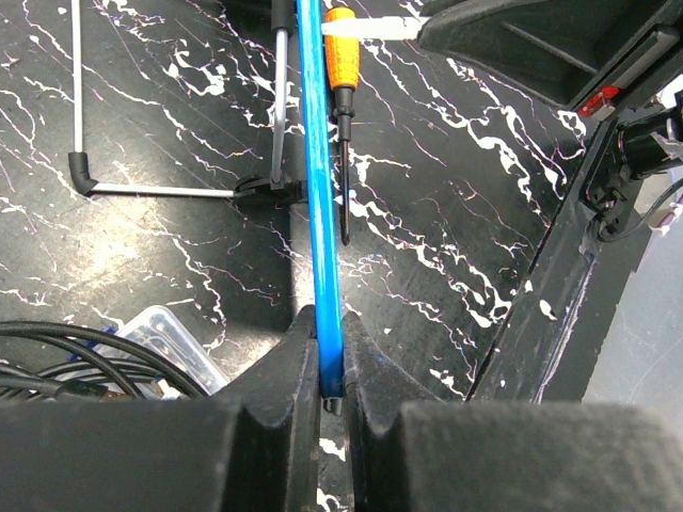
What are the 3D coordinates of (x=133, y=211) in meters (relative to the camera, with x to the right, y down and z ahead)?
(-0.135, -0.029, 0.298)

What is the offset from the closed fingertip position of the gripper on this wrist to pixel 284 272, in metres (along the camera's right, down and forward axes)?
(-0.038, -0.007, 0.188)

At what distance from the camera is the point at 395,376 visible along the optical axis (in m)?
0.089

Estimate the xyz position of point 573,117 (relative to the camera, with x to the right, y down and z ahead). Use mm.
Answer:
(253, -151, 502)

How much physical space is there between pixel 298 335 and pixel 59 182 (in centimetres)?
24.2

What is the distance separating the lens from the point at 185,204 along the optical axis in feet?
1.025

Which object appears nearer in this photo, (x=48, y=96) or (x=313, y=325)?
(x=313, y=325)

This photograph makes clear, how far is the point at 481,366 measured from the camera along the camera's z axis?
0.407m

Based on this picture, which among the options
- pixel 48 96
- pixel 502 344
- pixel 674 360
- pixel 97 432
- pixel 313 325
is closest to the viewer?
pixel 97 432

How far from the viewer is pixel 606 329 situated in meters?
0.483

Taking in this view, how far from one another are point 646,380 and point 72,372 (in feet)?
1.803

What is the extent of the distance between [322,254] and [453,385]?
31.7 centimetres

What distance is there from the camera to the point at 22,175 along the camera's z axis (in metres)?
0.273

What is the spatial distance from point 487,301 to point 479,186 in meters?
0.107

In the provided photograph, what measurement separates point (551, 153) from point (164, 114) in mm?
377

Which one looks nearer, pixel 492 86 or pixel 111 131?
pixel 111 131

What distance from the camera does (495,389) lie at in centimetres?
40.9

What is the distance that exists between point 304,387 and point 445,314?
32.8cm

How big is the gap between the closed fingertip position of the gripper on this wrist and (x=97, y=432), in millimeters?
118

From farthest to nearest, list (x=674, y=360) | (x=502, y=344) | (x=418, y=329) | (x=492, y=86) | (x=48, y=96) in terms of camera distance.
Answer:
(x=674, y=360), (x=492, y=86), (x=502, y=344), (x=418, y=329), (x=48, y=96)

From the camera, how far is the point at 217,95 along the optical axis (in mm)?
332

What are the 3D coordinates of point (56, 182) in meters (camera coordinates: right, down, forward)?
(-0.175, -0.045, 0.280)

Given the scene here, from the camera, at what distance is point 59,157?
0.928 feet

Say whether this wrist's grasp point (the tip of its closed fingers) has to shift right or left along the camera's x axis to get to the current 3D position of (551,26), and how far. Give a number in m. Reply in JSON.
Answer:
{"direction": "right", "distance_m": 0.095}

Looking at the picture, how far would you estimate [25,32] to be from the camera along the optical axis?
283mm

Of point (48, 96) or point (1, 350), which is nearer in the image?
point (1, 350)

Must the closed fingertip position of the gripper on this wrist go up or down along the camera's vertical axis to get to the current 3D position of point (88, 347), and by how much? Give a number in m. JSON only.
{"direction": "down", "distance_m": 0.030}
